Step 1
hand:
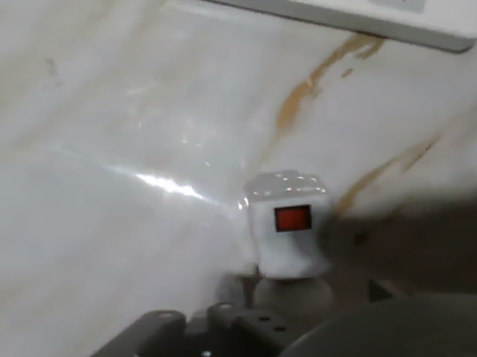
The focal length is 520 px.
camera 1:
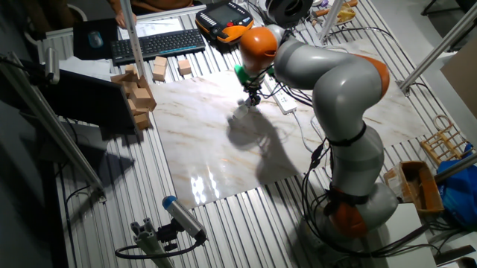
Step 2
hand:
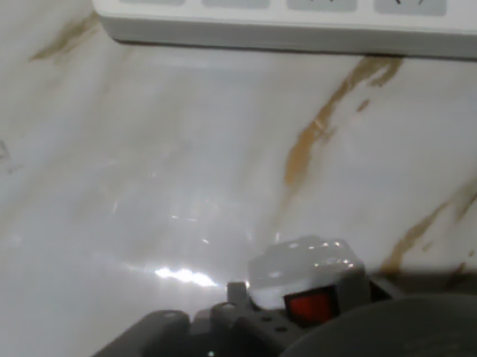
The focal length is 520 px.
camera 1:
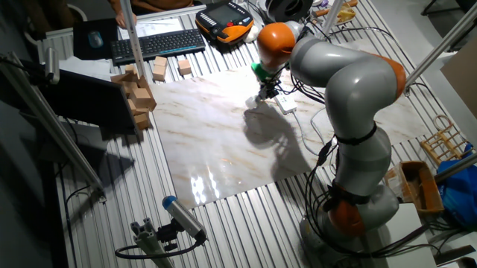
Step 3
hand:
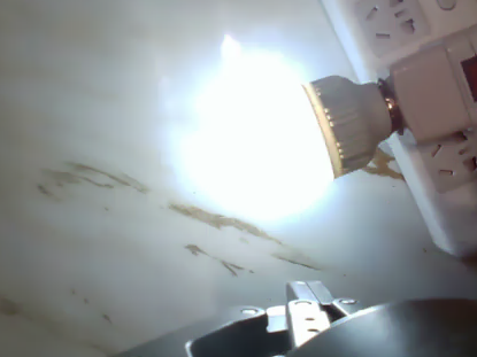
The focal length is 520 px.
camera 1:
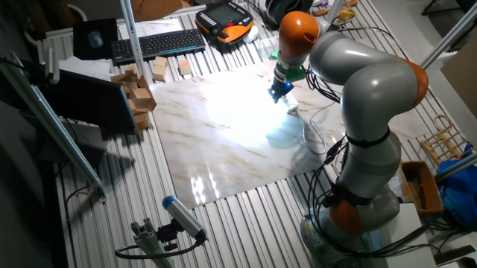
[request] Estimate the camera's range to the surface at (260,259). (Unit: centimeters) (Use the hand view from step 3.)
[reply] 34.2 cm, roughly.
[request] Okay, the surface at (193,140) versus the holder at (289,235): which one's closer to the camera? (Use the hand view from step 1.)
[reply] the holder at (289,235)
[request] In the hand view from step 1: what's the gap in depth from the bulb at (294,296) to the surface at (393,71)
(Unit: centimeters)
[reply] Roughly 5.8 cm.
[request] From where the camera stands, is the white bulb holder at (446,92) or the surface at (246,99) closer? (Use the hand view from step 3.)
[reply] It looks like the white bulb holder at (446,92) is nearer.
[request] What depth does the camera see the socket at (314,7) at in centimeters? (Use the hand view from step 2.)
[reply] Estimated at 25.5 cm.
